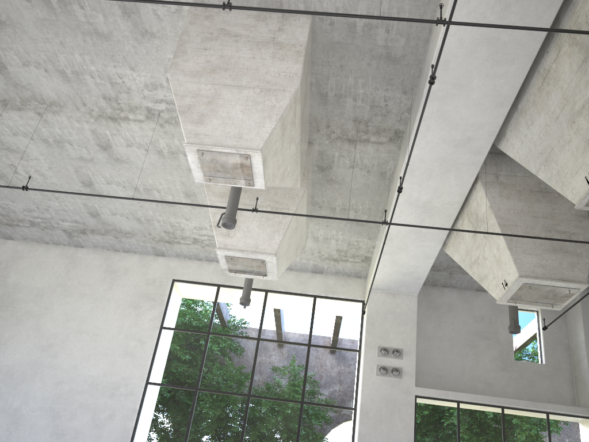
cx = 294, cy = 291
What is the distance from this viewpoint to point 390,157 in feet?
34.7

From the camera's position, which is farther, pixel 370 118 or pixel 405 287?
pixel 405 287

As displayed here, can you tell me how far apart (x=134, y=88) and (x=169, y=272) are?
22.7 feet

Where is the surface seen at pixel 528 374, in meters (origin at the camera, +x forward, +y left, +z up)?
(14.24, -6.61, -2.36)

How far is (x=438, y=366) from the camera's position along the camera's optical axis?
1436cm

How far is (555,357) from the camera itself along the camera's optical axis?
1446cm

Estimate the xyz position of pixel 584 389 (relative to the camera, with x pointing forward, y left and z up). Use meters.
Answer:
(13.56, -7.79, -2.63)

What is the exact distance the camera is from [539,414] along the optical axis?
30.0 m

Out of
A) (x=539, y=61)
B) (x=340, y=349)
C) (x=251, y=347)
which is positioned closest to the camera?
(x=539, y=61)

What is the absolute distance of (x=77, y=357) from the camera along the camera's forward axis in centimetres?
1460

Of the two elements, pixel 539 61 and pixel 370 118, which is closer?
pixel 539 61

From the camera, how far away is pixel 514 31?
22.7ft

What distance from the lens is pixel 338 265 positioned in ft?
49.3

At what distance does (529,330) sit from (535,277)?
32425 millimetres

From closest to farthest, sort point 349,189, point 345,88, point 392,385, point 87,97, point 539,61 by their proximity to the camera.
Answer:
point 539,61 < point 345,88 < point 87,97 < point 349,189 < point 392,385

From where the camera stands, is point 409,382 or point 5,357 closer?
point 409,382

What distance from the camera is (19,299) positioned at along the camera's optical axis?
50.5 feet

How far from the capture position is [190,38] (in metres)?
7.63

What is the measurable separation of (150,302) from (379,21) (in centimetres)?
1044

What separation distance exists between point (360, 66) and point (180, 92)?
329cm

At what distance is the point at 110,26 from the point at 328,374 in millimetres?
27232

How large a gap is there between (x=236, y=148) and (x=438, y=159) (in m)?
4.37

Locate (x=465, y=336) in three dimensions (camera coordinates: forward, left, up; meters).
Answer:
(14.75, -5.00, -1.32)
